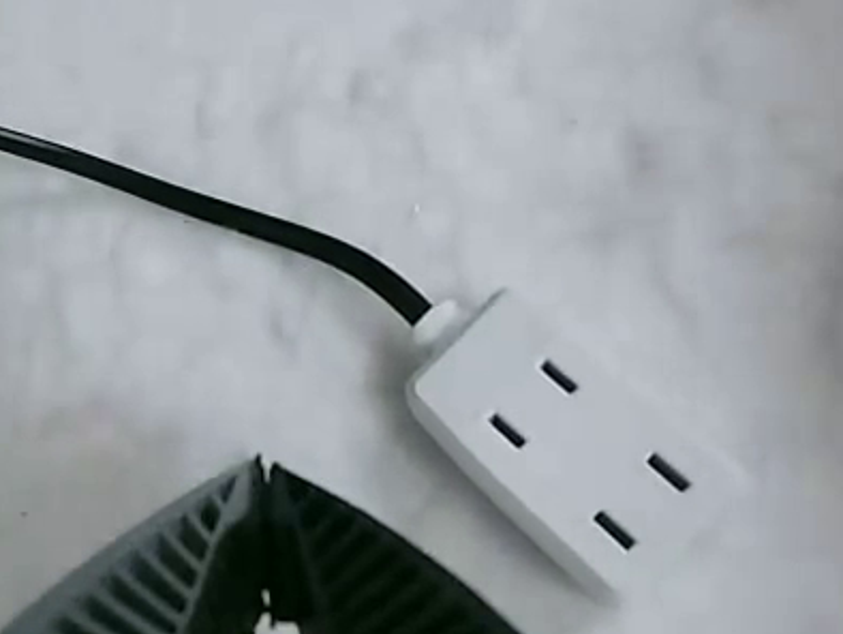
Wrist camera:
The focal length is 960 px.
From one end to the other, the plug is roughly 0.047 m.
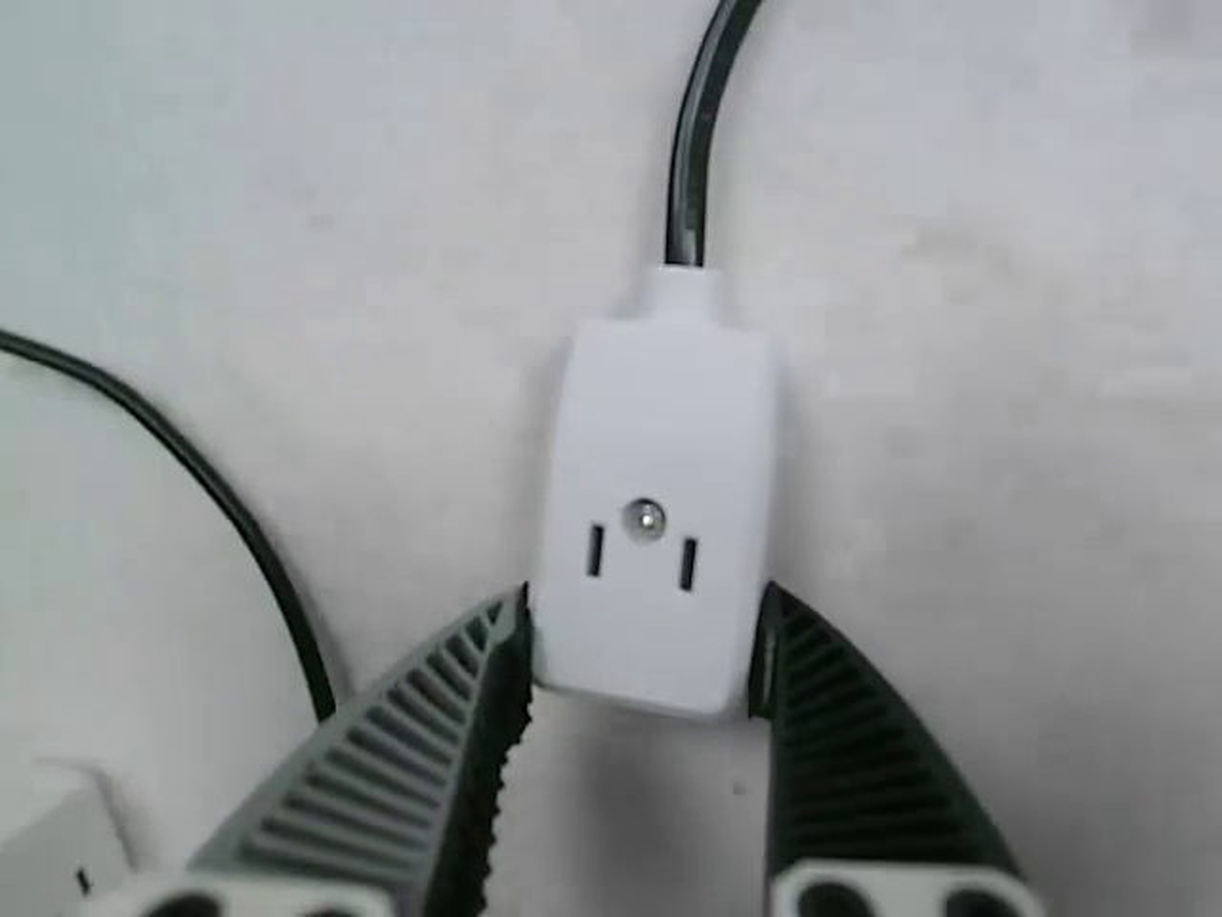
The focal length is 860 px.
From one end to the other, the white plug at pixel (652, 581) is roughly 0.054 m.
